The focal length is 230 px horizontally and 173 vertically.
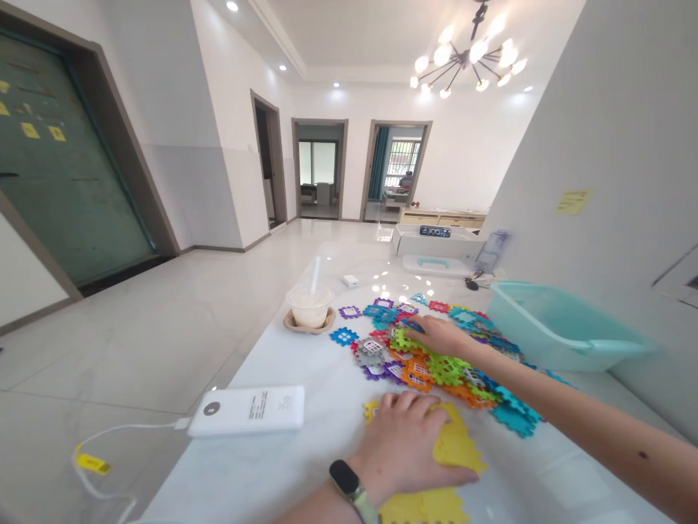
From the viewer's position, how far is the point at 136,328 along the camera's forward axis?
1667 millimetres

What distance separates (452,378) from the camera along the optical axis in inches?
15.67

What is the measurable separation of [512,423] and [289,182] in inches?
175.74

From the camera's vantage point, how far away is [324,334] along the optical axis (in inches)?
20.31

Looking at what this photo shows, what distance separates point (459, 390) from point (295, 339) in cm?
32.9

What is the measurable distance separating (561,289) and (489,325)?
20.5 centimetres

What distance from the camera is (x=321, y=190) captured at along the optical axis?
6750mm

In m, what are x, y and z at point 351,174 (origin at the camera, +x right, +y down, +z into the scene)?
(0.038, -2.016, 3.898)

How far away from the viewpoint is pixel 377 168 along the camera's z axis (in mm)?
6496

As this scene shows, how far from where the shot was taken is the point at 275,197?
13.453ft

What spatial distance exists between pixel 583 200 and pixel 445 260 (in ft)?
1.54

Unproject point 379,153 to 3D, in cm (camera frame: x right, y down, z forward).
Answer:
(86.9, -417.2, 652.7)

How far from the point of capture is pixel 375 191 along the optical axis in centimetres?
764.5

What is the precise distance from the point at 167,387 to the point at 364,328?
6.073 feet

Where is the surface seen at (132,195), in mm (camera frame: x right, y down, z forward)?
(-2107, -854, 2116)

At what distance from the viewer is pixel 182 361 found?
1652 millimetres

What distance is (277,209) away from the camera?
14.004 feet

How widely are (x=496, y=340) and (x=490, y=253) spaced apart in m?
0.48
